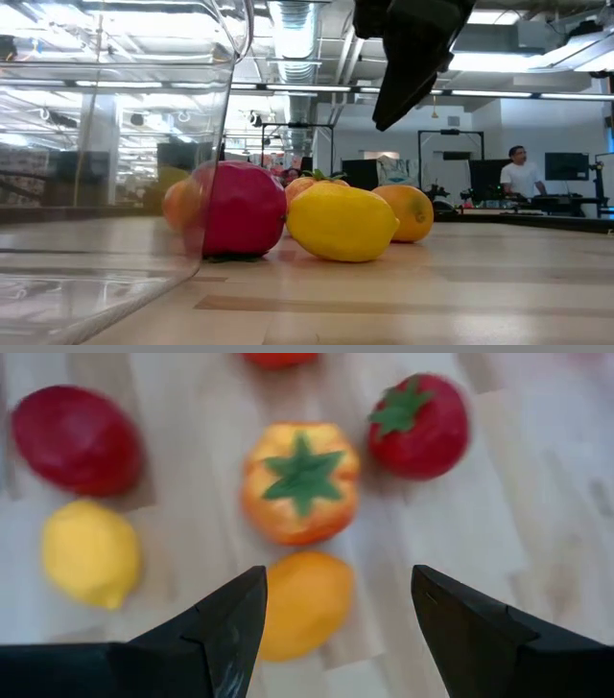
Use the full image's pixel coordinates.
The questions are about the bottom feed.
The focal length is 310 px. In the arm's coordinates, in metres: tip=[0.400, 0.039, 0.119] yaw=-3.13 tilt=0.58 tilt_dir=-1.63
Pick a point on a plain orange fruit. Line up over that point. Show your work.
Plain orange fruit: at (307, 604)
Where the gripper would land: (323, 589)
Offset right in the image ≈ -0.010 m
Offset up in the image ≈ -0.008 m
Image right, in the arm's axes = (cos(yaw), sin(yaw)) = (cos(-3.13), sin(-3.13)) = (-1.000, -0.012)
Image up, in the arm's axes = (-sin(yaw), cos(yaw)) = (0.012, -1.000)
Move = offset right × image right + offset up × image up = -0.010 × (-1.000, -0.012) + (-0.008) × (0.012, -1.000) = (0.010, 0.008) m
New position = tip + move = (0.400, 0.039) + (0.010, 0.008) = (0.410, 0.047) m
Length of the move = √(0.010² + 0.008²) = 0.013 m
Lined up already (within 0.02 m)? 0.013 < 0.02, so yes
